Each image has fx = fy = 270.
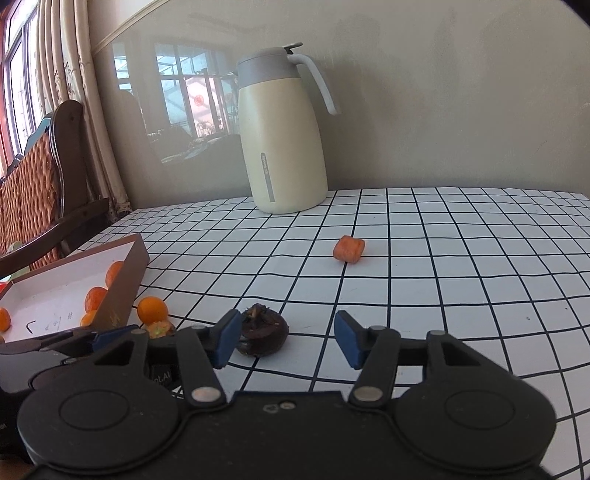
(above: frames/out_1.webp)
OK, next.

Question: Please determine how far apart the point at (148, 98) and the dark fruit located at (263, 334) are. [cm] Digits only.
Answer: 67.2

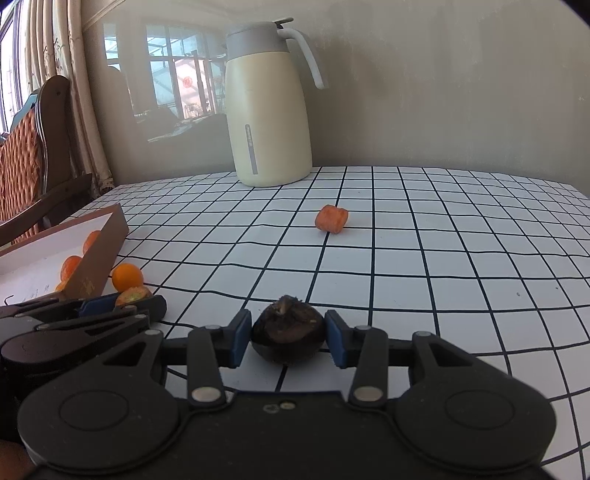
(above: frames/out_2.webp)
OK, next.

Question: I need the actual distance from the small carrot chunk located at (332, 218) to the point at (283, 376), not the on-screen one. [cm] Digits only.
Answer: 16.5

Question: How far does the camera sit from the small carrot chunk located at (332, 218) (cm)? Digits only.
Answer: 26.7

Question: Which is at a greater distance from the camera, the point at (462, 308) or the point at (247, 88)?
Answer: point at (247, 88)

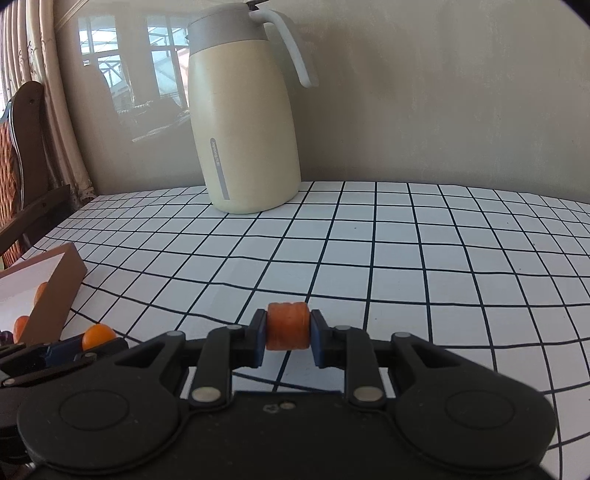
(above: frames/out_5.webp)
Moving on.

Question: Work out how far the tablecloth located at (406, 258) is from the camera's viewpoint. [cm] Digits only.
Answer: 23.1

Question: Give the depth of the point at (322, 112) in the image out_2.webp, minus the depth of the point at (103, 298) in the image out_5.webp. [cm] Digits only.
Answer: 22.2

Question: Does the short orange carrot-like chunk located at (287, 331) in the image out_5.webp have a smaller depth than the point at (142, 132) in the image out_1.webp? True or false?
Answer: true

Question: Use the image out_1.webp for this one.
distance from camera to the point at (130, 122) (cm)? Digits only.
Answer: 60.6

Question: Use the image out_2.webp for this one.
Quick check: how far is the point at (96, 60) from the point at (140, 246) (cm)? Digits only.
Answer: 67.0

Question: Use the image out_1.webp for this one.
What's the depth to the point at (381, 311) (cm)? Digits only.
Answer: 21.5

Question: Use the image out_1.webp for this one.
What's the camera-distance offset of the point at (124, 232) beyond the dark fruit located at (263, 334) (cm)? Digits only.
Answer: 34.6

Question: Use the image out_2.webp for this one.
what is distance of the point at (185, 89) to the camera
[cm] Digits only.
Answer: 50.5

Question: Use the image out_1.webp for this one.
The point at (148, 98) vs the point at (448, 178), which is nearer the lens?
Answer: point at (448, 178)

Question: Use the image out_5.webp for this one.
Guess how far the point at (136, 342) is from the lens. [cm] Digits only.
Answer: 19.2

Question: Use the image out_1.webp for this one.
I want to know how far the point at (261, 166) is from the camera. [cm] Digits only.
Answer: 40.8

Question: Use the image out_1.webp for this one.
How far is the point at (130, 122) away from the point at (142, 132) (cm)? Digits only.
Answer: 5.6

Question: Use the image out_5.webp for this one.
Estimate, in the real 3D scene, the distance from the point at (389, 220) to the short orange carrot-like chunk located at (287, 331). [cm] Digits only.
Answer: 20.8

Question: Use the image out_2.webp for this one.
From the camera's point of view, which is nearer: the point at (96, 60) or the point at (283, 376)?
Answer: point at (283, 376)

